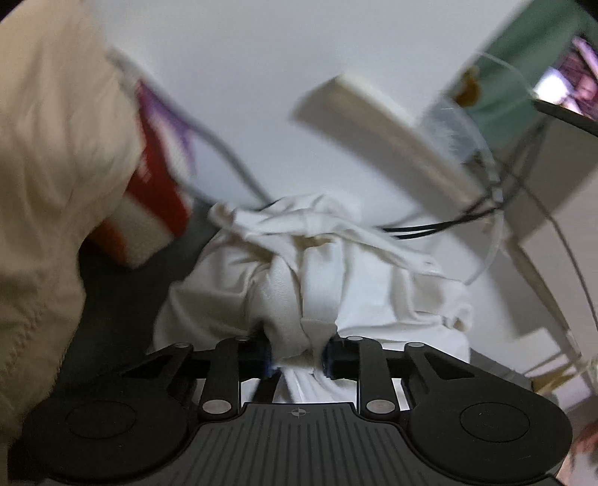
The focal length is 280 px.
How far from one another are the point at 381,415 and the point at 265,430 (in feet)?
0.090

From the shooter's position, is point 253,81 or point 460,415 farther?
point 253,81

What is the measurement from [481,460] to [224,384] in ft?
0.223

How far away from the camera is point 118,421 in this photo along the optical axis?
1.91 inches

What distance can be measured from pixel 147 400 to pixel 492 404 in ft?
0.289

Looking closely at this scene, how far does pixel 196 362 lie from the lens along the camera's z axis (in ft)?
0.284

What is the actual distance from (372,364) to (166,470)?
0.219ft

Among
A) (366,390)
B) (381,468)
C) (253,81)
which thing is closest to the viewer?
(381,468)

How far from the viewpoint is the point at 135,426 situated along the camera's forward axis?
0.160ft

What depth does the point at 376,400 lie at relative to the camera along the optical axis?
0.064 m

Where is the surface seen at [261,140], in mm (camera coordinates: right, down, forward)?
(-30, -104, 220)

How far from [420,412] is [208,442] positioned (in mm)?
49

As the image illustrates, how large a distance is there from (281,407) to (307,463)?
19 mm

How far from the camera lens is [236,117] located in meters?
0.206

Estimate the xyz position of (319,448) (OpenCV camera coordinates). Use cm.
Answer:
(0.5, 3.8, 4.9)

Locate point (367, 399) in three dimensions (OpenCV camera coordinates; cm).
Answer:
(1.8, 3.5, 6.4)

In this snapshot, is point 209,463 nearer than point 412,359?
Yes

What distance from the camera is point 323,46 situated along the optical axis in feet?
0.529

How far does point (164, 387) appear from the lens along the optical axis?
2.56 inches

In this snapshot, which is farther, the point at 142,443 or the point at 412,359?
the point at 412,359

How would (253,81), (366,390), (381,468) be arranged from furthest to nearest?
(253,81) > (366,390) > (381,468)

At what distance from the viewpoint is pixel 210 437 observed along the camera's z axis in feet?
0.167

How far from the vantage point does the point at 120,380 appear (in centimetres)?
6.4
